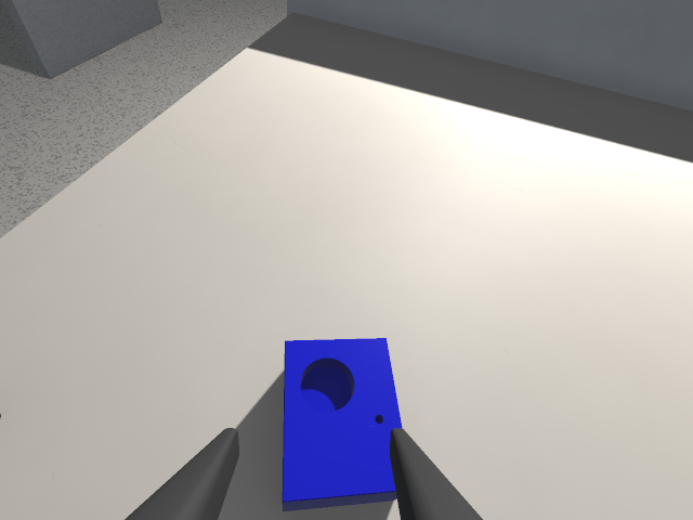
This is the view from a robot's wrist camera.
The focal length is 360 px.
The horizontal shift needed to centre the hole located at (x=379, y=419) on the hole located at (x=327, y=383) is 3.4 cm.
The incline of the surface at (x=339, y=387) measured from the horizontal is 0 deg.
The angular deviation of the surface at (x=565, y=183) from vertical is 90 deg.
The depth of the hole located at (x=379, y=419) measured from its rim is 0.5 cm.
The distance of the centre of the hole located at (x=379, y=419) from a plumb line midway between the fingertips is 4.0 cm.
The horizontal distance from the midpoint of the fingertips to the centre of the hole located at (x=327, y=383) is 3.6 cm.
